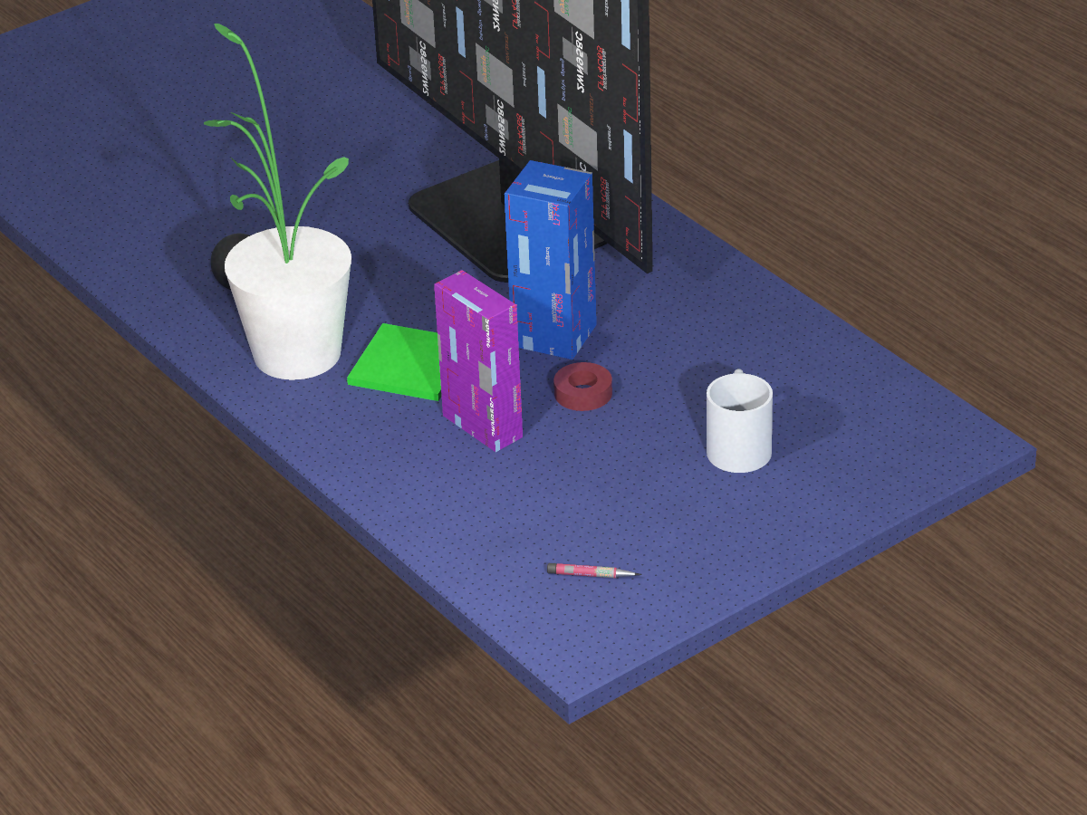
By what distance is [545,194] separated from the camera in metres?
3.285

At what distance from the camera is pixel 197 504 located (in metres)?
4.377

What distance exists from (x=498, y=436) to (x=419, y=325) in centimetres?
25.3

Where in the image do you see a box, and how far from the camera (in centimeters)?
[478,359], 320.5 centimeters

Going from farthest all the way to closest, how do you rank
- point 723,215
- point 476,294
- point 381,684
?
point 723,215 → point 381,684 → point 476,294

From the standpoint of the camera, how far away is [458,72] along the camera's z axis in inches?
140.82

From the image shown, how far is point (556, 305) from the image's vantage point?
3.352 metres

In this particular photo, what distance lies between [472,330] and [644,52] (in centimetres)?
34.4

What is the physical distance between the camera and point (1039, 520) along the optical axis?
14.063 ft

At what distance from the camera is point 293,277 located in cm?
331.5

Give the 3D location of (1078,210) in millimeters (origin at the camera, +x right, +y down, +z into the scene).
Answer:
(861, -317, 4907)

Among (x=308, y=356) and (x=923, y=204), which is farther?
(x=923, y=204)

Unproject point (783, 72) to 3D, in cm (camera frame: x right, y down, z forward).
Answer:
(41.6, -57.9, 527.8)

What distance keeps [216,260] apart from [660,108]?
184.1 centimetres

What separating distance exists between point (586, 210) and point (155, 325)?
0.523 m

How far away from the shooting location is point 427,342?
134.17 inches

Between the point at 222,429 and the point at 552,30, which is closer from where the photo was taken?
the point at 552,30

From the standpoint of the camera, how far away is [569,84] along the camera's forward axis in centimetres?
336.2
